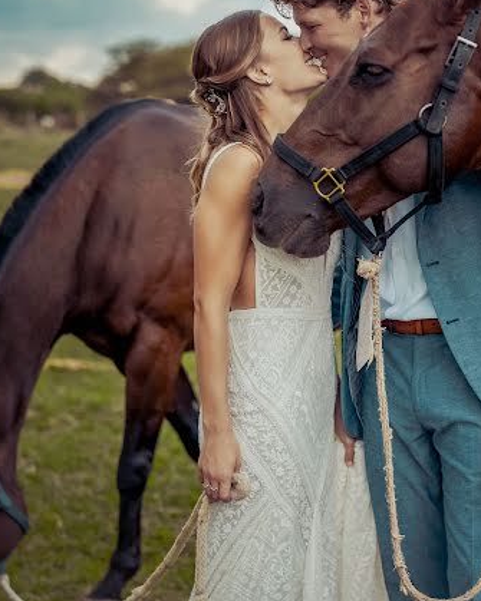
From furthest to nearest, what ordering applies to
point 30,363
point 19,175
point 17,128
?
point 17,128, point 19,175, point 30,363

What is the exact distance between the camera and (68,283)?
4388 millimetres

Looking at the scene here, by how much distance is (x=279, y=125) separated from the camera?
2792 mm

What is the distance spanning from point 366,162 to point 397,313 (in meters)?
0.45

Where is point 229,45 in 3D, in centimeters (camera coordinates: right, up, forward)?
(-3, 69, 269)

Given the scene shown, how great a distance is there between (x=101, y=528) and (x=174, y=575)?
80 cm

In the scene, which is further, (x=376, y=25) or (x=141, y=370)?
(x=141, y=370)

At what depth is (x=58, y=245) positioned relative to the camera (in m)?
4.38

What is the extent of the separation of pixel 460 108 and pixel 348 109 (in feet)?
0.86

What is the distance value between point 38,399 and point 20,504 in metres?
3.92

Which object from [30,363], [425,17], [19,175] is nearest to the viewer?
[425,17]

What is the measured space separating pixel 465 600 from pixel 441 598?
0.25 m

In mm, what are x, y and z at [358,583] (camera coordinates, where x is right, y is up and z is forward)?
(324, -777, 2820)

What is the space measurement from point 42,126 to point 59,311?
36473mm

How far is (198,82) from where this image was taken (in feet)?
9.07

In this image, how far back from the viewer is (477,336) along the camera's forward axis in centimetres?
252

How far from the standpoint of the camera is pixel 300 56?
2.75 meters

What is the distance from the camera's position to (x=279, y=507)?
2.66m

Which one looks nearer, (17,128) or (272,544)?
(272,544)

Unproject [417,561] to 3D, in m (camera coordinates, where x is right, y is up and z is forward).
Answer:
(0.47, -0.70, 2.75)

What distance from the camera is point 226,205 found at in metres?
2.53

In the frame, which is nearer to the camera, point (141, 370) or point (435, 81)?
point (435, 81)

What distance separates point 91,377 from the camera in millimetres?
8768
